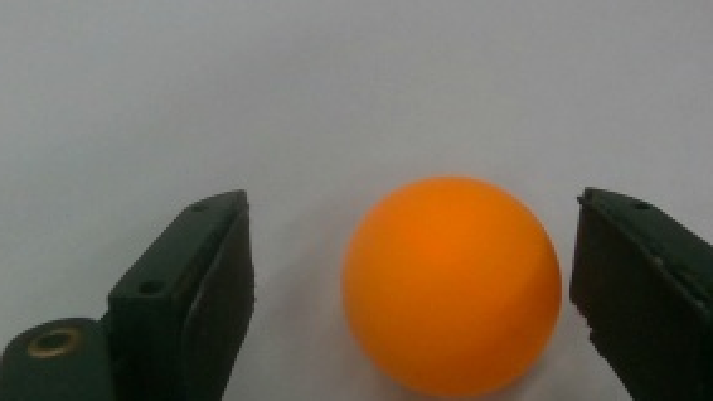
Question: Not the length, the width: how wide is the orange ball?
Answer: 0.037 meters

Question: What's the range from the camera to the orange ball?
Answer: 0.088 meters

